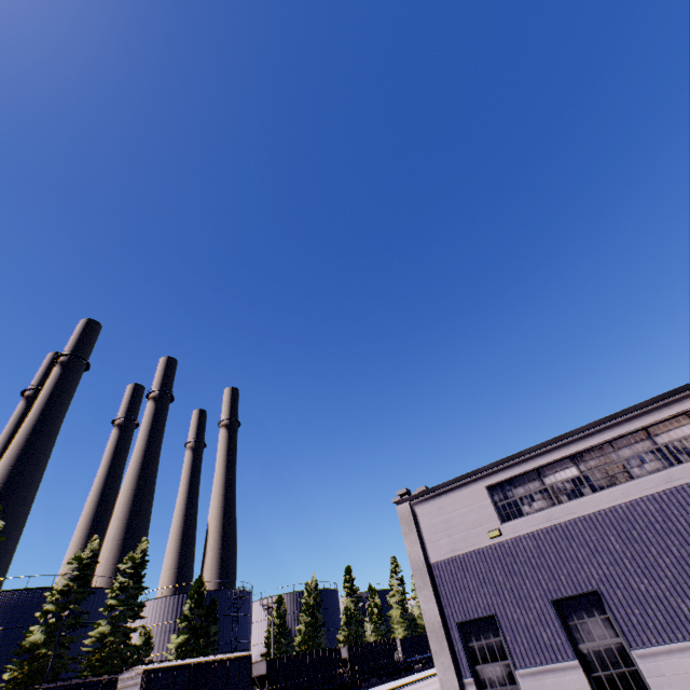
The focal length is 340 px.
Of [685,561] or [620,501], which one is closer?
[685,561]

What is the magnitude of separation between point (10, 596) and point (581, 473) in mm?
50524

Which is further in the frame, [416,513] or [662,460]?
[416,513]

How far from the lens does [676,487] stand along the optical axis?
434 inches

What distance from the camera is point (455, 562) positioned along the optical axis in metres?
13.8

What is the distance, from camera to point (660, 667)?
958cm

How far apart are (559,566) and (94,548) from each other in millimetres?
41420

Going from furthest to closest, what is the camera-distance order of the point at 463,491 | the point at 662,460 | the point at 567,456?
the point at 463,491 > the point at 567,456 > the point at 662,460

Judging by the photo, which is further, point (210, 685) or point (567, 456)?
point (210, 685)

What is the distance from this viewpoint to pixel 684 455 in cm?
1138

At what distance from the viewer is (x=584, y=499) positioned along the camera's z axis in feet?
40.2

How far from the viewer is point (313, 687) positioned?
121 ft

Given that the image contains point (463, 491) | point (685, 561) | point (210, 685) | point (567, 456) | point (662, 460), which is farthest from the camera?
point (210, 685)

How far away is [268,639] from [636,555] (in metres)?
57.2

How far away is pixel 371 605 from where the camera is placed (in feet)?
223

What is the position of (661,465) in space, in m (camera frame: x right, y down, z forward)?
(10.63, 4.04, 11.59)

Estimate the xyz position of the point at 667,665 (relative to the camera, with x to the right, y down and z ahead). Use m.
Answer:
(8.91, 8.85, 9.52)

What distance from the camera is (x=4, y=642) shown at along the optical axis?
3175cm

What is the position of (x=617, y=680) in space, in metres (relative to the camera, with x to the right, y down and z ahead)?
(7.90, 9.75, 10.02)

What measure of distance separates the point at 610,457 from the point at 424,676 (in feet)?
150

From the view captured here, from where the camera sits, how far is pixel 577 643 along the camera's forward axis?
1084cm

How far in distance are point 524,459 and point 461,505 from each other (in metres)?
3.21

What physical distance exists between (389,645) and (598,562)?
2059 inches
